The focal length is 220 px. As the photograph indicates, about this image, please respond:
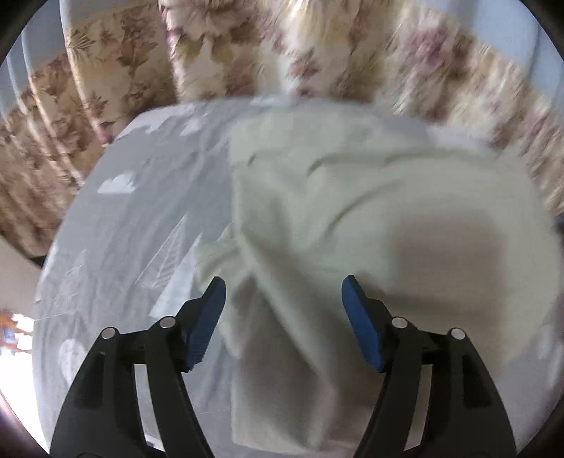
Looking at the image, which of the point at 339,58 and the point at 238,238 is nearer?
the point at 238,238

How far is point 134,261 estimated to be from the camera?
0.557 feet

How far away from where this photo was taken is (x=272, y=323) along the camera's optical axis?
13.4 cm

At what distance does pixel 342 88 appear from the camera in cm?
36.1

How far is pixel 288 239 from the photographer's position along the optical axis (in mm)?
158

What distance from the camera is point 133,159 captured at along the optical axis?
0.828 ft

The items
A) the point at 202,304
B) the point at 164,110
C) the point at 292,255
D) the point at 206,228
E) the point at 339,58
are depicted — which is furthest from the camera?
the point at 164,110

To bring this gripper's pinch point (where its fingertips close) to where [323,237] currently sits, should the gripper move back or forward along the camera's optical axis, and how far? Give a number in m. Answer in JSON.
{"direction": "forward", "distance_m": 0.021}

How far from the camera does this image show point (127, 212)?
0.201 m

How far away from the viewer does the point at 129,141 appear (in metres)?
0.281

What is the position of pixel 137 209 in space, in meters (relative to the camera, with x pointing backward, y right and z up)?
(-0.203, -0.160, 0.018)

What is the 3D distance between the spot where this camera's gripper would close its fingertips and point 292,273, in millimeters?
15

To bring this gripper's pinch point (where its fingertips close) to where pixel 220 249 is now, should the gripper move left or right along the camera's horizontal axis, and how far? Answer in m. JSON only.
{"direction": "left", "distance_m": 0.050}

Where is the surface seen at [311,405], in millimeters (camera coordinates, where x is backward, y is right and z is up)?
(-99, 18, -110)

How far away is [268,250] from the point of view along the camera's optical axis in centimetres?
15.4

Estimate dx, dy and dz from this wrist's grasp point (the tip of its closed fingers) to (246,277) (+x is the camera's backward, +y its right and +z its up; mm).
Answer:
(-22, -25, -2)

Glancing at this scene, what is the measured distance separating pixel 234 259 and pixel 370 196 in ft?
0.369

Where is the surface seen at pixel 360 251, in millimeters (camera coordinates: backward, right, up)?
(-142, 53, -17)

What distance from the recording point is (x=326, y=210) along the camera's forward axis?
0.155 meters

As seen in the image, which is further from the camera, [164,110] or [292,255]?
[164,110]

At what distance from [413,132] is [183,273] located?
39.2 cm

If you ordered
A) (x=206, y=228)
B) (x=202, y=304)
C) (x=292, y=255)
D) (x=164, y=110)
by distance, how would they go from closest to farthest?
(x=202, y=304)
(x=292, y=255)
(x=206, y=228)
(x=164, y=110)

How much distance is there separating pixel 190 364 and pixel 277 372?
0.074m

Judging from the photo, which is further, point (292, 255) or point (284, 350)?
point (292, 255)

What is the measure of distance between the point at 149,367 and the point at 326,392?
0.103 metres

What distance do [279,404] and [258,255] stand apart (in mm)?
105

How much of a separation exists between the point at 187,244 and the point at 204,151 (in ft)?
0.431
